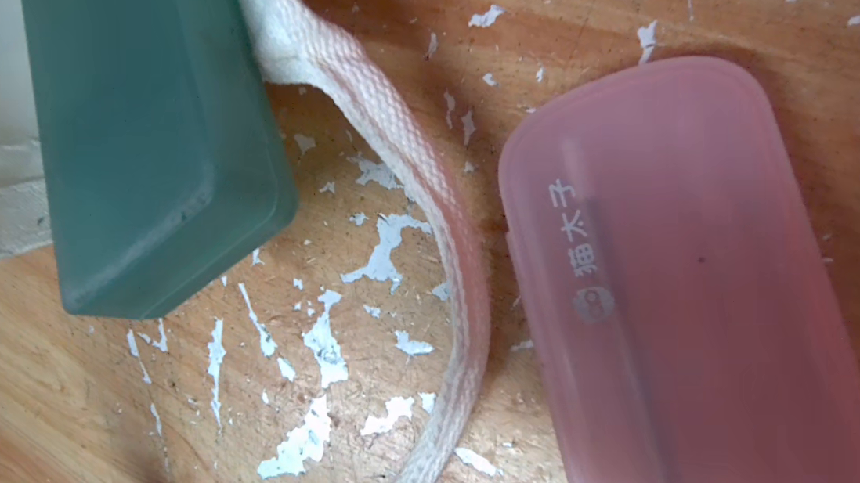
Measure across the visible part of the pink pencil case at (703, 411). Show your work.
Actual span ≈ 8.1 cm
Edges: (562, 450), (857, 369)
Apparent span = √((857 − 562)² + (450 − 369)²) = 306 px
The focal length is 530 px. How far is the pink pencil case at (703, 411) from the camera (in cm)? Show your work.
Distance = focal length × actual span / apparent span = 530 × 8.1 / 306 = 14.0 cm
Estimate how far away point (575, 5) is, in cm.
17.0
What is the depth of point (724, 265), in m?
0.147
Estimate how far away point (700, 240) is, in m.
0.148
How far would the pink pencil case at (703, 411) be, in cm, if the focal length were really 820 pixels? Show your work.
Distance = focal length × actual span / apparent span = 820 × 8.1 / 306 = 21.7 cm
